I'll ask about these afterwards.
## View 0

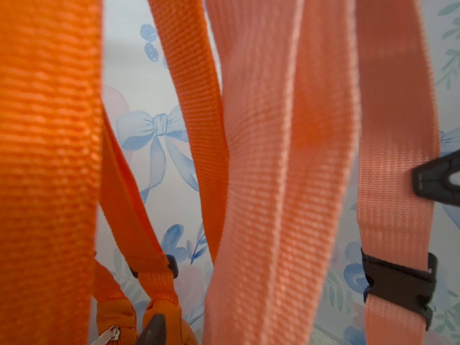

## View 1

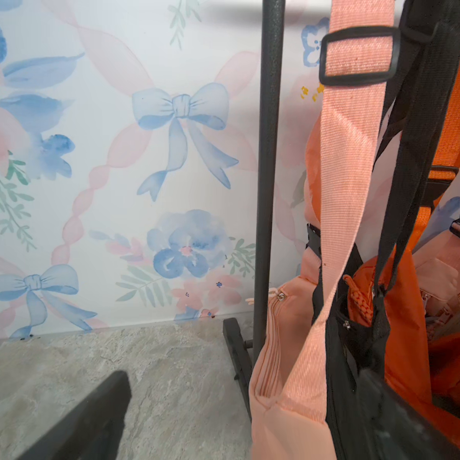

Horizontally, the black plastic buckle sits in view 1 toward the right.
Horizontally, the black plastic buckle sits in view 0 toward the right.
